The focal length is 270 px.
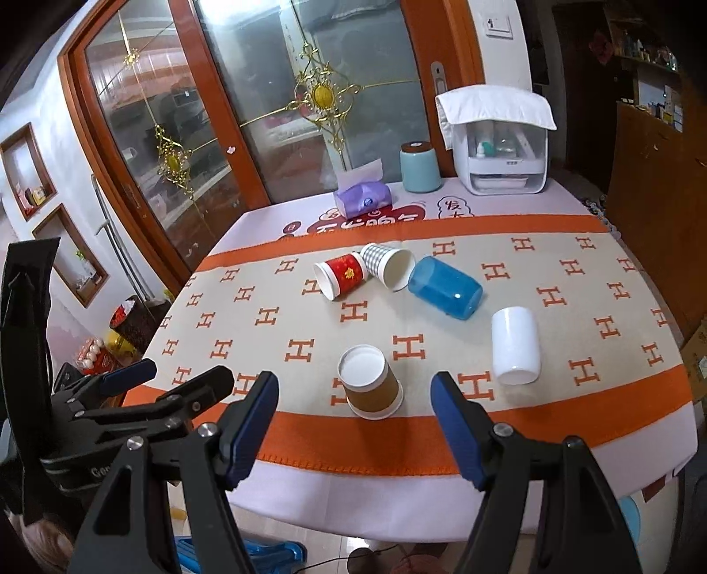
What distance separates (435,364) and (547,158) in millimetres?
628

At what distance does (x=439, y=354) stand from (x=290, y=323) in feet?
0.840

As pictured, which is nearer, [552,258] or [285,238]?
[552,258]

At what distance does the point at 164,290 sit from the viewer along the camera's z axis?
1.312 m

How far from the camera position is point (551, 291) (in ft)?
1.218

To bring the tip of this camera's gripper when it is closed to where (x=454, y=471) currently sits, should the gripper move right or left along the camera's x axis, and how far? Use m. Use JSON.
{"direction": "right", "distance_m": 0.111}

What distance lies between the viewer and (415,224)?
590 millimetres

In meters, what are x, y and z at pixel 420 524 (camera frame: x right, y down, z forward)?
(0.071, 0.240, 0.214)

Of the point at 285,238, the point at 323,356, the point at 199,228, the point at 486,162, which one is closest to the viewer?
the point at 323,356

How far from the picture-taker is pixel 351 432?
1.022ft

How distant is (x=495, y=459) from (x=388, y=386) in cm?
22.3

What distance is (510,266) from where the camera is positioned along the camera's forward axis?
0.432 meters

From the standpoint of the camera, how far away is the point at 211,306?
1.853 feet

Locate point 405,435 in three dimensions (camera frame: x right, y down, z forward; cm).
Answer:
(6.1, 15.8, 29.3)

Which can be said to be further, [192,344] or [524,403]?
[192,344]

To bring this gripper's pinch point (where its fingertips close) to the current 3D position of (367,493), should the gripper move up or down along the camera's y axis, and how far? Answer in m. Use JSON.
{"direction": "down", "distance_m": 0.180}

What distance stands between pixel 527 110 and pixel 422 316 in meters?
0.571

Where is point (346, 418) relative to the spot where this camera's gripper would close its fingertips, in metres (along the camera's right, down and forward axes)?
(-0.012, 0.111, 0.197)

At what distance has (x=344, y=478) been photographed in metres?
0.272

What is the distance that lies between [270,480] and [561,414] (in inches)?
15.00

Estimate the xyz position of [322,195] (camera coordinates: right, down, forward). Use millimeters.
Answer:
(-104, -356, 836)

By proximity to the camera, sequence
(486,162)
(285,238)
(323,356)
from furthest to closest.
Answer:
(285,238), (486,162), (323,356)

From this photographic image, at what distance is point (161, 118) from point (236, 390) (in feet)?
7.859

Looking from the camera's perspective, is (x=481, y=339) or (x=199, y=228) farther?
(x=199, y=228)

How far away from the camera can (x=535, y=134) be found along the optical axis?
0.462 m

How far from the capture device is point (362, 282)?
1.623 feet

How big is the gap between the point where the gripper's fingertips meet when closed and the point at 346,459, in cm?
21.9
